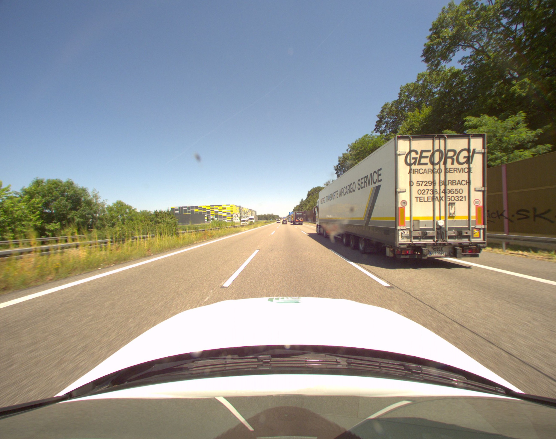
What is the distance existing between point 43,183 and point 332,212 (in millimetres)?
41547

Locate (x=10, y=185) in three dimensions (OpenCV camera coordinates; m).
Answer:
(-32.65, -3.83, 25.01)

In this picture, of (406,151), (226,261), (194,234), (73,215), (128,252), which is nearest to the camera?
(406,151)

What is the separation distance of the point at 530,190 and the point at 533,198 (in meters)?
0.47

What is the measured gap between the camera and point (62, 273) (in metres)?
6.09

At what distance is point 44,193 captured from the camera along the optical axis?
28867mm

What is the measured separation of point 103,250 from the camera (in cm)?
822

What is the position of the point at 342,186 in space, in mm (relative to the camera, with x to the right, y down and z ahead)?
(3419, -1770, 11695)

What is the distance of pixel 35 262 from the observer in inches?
239

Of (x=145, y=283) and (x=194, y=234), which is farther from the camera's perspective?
(x=194, y=234)

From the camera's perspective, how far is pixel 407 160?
18.1 ft

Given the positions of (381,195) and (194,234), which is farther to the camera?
(194,234)

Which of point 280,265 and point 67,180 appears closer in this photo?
point 280,265

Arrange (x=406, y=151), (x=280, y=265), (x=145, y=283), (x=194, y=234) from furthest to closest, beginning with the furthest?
1. (x=194, y=234)
2. (x=280, y=265)
3. (x=406, y=151)
4. (x=145, y=283)

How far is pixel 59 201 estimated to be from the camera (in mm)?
29250

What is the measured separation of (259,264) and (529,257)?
9777 mm

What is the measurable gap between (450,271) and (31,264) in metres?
11.7

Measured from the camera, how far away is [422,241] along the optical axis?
5.16 m

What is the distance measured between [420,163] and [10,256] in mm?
11592

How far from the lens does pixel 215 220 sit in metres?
25.0

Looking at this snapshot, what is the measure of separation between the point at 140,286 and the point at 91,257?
4.22 m

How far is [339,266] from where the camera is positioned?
643 cm

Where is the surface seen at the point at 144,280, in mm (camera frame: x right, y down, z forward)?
(-3536, 1591, 5343)
